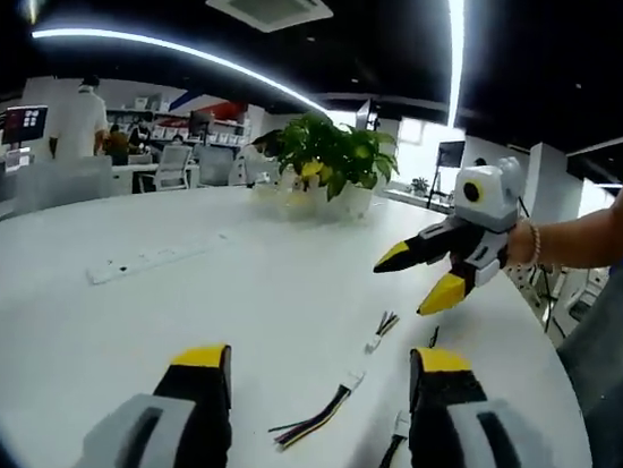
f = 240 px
Tell me whether pixel (410, 252) is closer to the camera than pixel (128, 178). True or false?

True.

is pixel (164, 220) nearer to camera compared to pixel (377, 284)
True or false?

False.

How far is pixel (443, 133) from me, looking through this camera? (in millimeters) No need to be exact.

4525 millimeters from the camera.

What's the range from the camera to pixel (321, 297)? (in millimeters) No need to be exact.

Depth: 287 millimeters.

